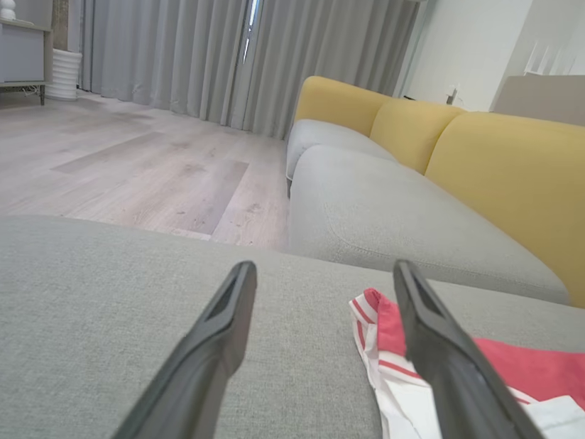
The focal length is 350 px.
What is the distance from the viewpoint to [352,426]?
203 mm

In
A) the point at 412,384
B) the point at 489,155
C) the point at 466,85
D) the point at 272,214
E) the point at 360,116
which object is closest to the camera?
the point at 412,384

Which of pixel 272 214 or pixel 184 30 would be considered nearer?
pixel 272 214

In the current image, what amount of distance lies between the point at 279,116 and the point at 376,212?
3.056m

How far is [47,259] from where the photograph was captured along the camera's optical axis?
1.043 feet

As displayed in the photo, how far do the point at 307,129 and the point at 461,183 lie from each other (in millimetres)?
1105

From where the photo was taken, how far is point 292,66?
345.7 cm

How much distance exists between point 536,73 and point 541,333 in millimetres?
1766

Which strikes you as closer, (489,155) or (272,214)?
(489,155)

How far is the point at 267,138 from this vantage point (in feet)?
11.271

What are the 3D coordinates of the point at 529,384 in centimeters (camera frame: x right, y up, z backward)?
(19.3, -13.4, -25.5)

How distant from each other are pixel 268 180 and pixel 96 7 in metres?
2.593

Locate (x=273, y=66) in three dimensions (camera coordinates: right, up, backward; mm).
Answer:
(-174, 1473, -3460)

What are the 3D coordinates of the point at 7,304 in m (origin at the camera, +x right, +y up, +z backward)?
(-0.203, -0.061, -0.253)

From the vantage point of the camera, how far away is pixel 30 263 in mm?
309

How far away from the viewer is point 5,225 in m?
0.373

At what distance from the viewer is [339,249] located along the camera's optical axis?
2.049ft

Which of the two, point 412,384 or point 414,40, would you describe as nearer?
point 412,384

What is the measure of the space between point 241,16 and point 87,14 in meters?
1.371

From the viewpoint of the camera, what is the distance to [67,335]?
233 millimetres

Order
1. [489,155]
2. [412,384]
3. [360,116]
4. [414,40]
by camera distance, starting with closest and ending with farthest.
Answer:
[412,384] → [489,155] → [360,116] → [414,40]

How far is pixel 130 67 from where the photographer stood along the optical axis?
345.6cm

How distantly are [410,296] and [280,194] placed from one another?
183.7 centimetres
